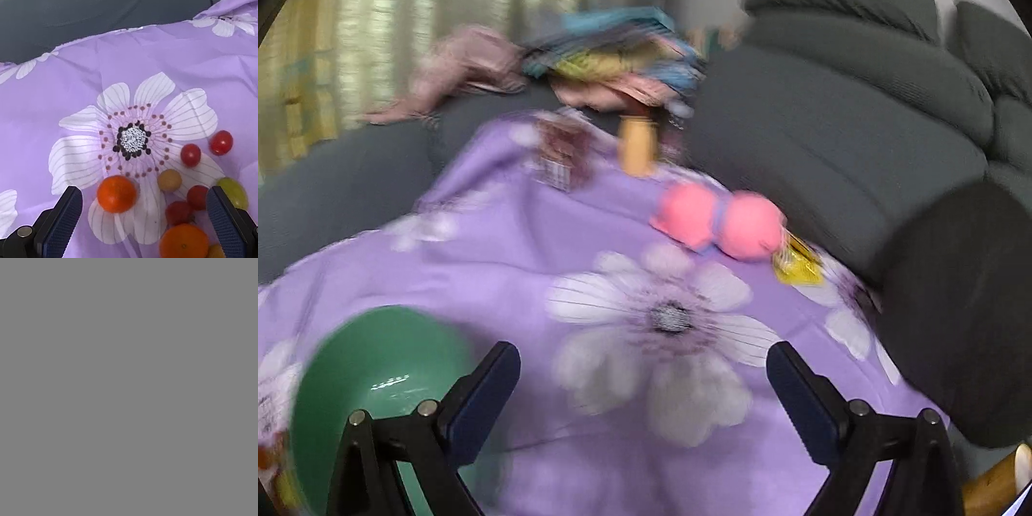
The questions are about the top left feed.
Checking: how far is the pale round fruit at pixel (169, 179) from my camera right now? Roughly 22.7 centimeters
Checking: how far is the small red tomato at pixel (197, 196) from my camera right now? Roughly 20.5 centimeters
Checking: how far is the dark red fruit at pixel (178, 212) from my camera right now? Roughly 19.7 centimeters
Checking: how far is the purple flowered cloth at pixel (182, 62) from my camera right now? Roughly 38.6 centimeters
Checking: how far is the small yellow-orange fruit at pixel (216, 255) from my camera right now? Roughly 16.3 centimeters
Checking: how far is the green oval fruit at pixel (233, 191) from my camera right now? Roughly 19.3 centimeters
